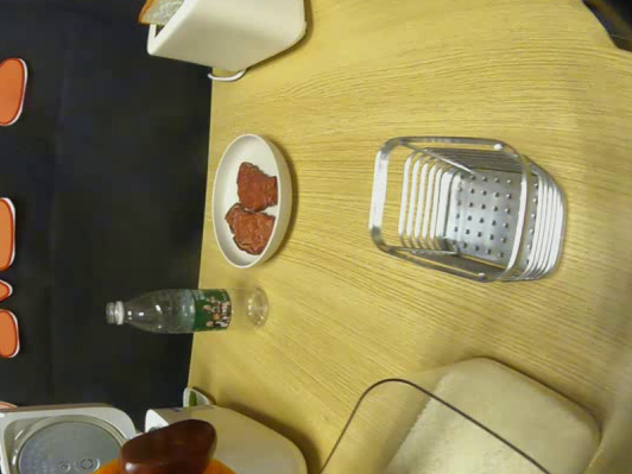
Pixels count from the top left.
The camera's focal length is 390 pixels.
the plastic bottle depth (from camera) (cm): 44
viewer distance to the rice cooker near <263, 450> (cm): 34
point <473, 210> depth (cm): 27
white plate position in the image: <221, 208>
